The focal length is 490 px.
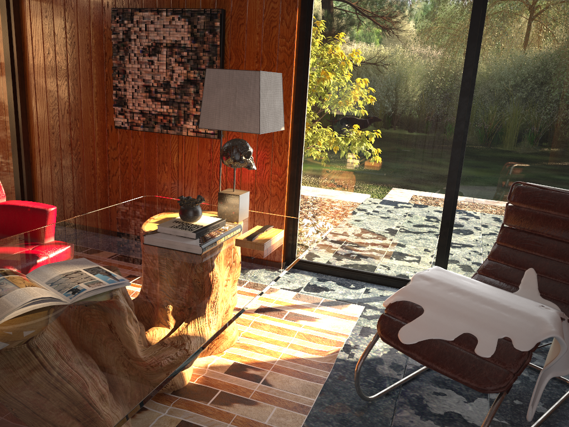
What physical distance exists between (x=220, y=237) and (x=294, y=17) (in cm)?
178

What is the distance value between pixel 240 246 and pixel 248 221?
414 millimetres

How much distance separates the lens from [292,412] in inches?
80.7

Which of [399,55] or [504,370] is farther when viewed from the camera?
[399,55]

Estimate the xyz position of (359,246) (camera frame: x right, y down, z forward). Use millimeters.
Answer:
(525, 232, 3461)

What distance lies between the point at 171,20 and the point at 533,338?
9.75 feet

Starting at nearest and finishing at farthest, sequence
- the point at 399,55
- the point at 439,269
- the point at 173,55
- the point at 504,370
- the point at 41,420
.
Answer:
the point at 41,420 → the point at 504,370 → the point at 439,269 → the point at 399,55 → the point at 173,55

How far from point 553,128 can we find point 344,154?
1.27 meters

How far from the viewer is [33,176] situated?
4.29 metres

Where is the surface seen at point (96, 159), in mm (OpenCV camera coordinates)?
(-1529, -440, 4005)

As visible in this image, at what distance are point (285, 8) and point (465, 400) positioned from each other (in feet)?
8.26

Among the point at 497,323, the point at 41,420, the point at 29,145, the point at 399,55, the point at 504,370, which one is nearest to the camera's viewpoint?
the point at 41,420

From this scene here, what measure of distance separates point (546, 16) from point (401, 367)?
6.99 feet

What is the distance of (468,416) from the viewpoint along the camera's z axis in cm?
209

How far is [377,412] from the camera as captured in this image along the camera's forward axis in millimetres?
2081

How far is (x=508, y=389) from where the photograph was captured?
5.43 ft

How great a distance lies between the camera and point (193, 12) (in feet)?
11.0

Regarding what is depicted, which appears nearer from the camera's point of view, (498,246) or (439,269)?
(439,269)

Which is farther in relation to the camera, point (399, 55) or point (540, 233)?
point (399, 55)

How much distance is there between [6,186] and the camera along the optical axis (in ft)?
14.2

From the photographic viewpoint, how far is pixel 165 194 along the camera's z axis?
384 centimetres

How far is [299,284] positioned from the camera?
3374 millimetres

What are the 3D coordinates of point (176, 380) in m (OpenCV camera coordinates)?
(-0.46, 0.72, 2.11)
